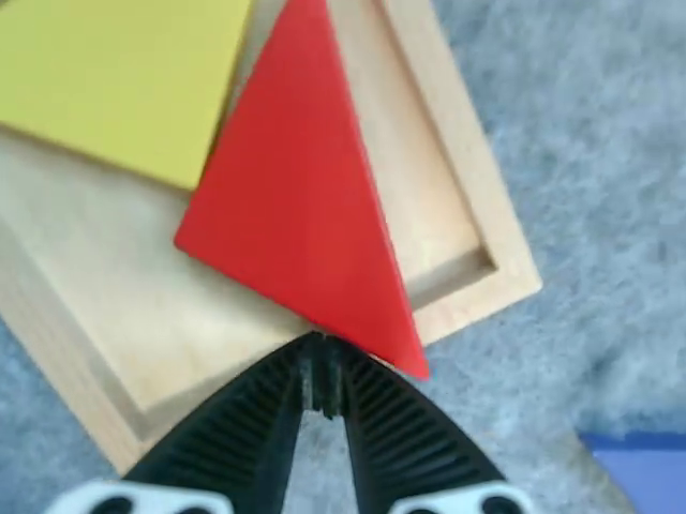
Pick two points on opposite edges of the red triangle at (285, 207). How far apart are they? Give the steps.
True size ≈ 4.8 cm
Edges: (176, 238), (374, 183)
Apparent size = √((374 − 176)² + (238 − 183)²) = 205 px
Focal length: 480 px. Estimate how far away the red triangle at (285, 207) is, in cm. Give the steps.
Depth = focal length × true size / apparent size = 480 × 4.8 / 205 = 11.2 cm
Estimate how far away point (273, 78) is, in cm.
10.1
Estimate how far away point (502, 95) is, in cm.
11.7
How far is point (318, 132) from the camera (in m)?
0.103
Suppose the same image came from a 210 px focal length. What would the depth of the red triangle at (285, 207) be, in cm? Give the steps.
Depth = focal length × true size / apparent size = 210 × 4.8 / 205 = 4.9 cm
